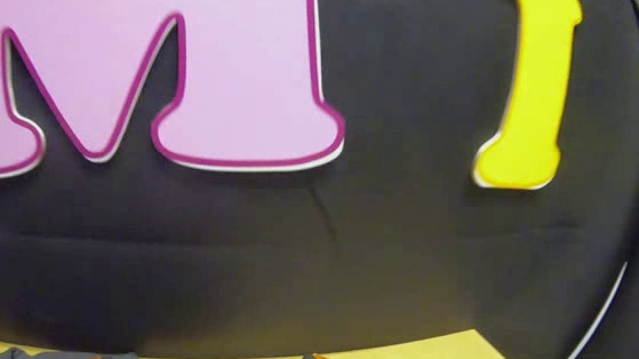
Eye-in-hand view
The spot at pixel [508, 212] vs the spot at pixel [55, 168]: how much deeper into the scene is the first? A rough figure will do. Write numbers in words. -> eight inches
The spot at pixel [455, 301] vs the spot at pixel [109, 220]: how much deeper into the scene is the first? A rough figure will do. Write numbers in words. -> nine inches
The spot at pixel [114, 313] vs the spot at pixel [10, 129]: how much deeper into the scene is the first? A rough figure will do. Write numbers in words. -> five inches
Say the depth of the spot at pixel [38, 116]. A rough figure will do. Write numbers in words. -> nine inches
